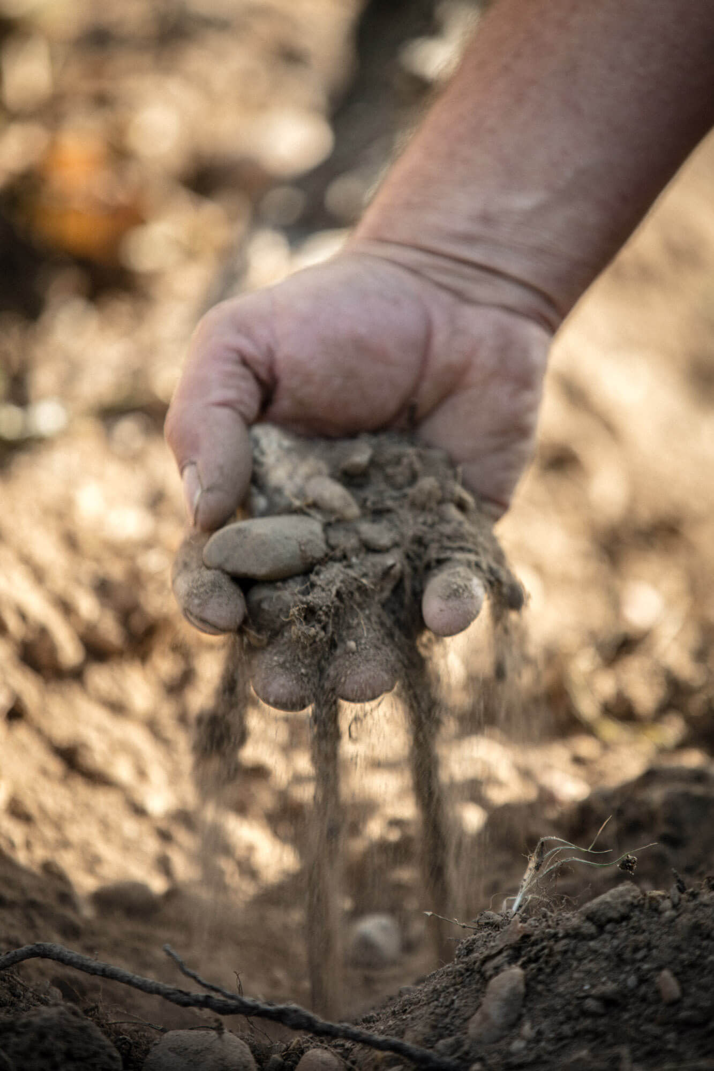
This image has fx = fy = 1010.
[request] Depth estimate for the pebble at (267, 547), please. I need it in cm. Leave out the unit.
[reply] 25.6
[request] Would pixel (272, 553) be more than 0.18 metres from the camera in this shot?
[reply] Yes.
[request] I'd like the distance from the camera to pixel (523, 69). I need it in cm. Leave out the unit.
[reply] 31.3
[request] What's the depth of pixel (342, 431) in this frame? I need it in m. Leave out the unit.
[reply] 0.308
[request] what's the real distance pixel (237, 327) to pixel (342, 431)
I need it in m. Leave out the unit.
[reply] 0.044
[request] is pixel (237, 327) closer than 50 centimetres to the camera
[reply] Yes.
